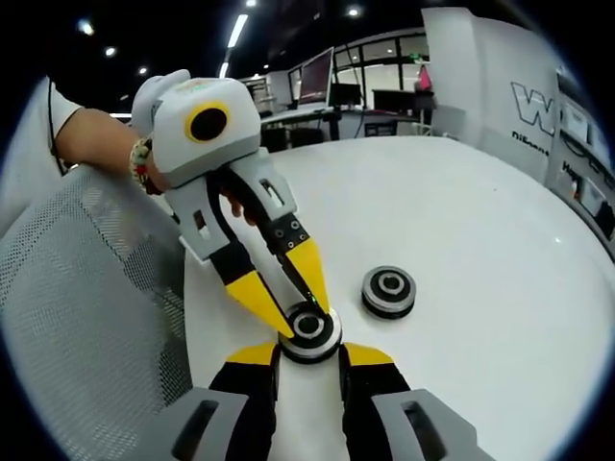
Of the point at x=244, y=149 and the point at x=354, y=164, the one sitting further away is the point at x=354, y=164.
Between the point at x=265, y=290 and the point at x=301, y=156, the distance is forty-four centimetres.
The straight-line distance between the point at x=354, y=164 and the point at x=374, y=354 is thirty-eight centimetres.
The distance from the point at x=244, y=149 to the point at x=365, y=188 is twenty-three centimetres.
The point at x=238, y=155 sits twelve centimetres from the camera.
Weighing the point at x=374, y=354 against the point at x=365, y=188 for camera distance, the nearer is the point at x=374, y=354.
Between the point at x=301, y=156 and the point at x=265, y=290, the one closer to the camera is the point at x=265, y=290.
